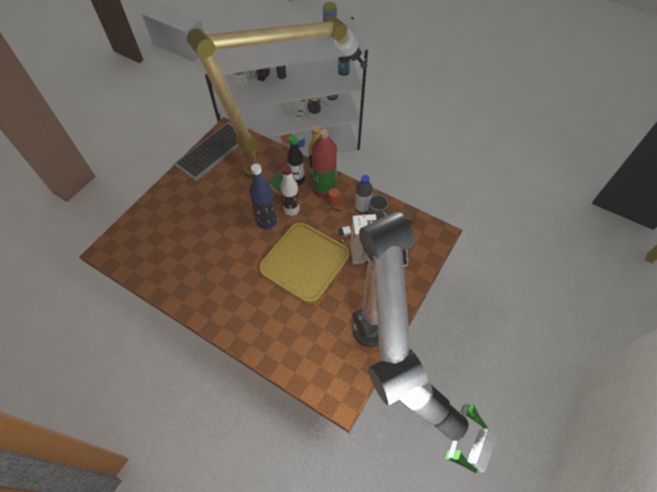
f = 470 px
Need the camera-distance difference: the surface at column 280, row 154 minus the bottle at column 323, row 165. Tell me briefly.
0.28m more distance.
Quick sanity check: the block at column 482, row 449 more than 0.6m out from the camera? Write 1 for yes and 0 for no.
1
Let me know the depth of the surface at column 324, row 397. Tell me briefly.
1.40m from the camera.
